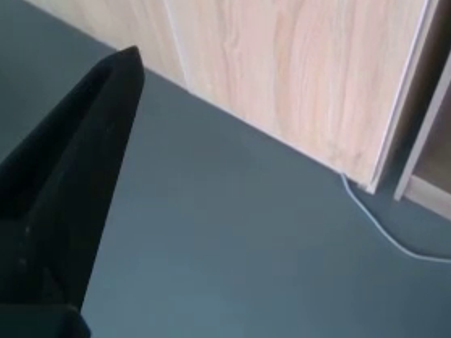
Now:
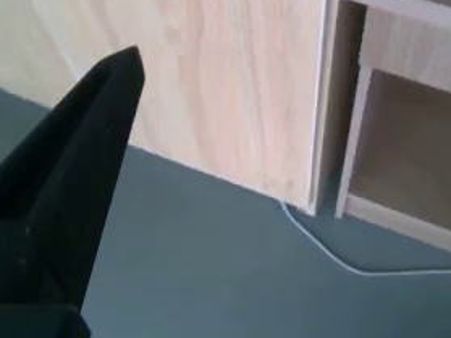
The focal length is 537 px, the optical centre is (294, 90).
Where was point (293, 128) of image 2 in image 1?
[375, 97]
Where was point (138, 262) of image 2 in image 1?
[202, 213]
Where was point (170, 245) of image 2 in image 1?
[233, 201]
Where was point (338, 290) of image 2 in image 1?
[390, 268]
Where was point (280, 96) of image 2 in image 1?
[370, 63]
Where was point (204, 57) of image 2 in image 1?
[303, 17]
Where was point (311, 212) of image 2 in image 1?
[371, 190]
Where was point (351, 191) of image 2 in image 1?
[415, 173]
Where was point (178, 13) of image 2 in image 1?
out of view
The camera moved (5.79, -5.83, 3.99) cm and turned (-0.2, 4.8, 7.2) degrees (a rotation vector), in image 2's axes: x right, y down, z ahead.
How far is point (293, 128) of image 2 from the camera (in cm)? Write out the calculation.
Match in image 1: (375, 97)
Lens distortion: small
Corrected for the turn = (375, 97) rotated by (0.2, -4.8, -7.2) degrees = (330, 88)
Shift in y = 88 - 128 = -40 px
Pixels from centre = 88 - 90 = -2 px
Depth = (focal length * move down - pixels from centre * move ahead) / shift = (537 * (-5.83) - (-2) * 3.99) / (-40) = (-3130.71 - (-7.98)) / (-40) = -3122.73 / (-40) = 78.1 cm
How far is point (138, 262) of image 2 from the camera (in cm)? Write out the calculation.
Match in image 1: (202, 213)
Lens distortion: small
Corrected for the turn = (202, 213) rotated by (0.2, -4.8, -7.2) degrees = (172, 227)
Shift in y = 227 - 262 = -35 px
Pixels from centre = 227 - 90 = 137 px
Depth = (focal length * move down - pixels from centre * move ahead) / shift = (537 * (-5.83) - 137 * 3.99) / (-35) = (-3130.71 - 546.63) / (-35) = -3677.34 / (-35) = 105.1 cm
